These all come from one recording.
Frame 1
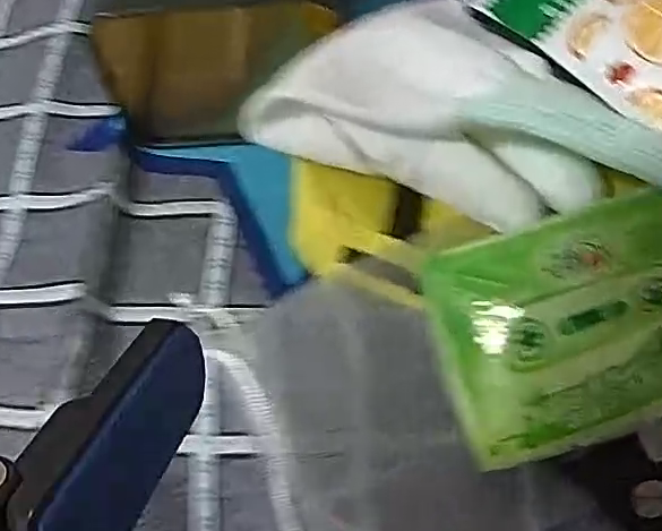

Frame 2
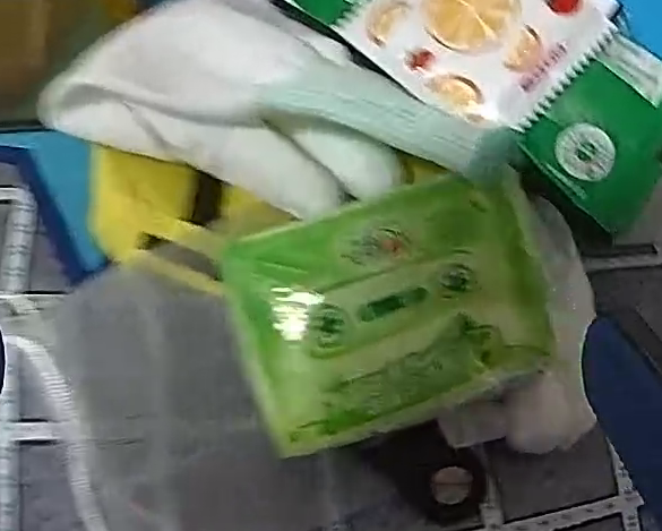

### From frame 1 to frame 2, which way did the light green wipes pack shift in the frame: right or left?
Left

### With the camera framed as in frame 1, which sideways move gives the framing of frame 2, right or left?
Right

